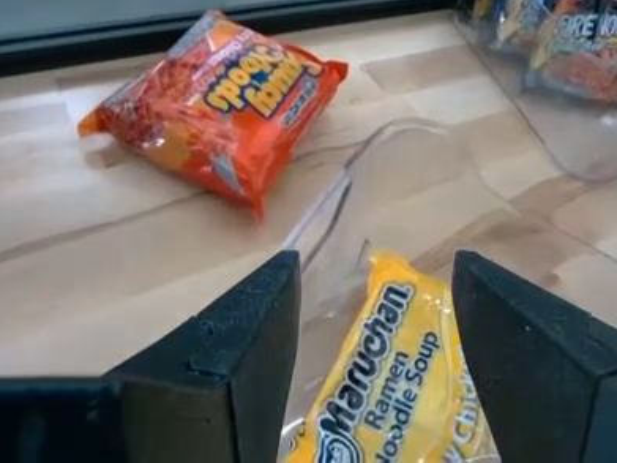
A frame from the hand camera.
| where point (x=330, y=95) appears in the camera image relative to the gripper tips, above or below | Above |
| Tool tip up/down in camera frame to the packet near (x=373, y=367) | Down |
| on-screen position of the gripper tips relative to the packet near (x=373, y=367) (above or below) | Above |
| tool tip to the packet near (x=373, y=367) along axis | 94 mm |
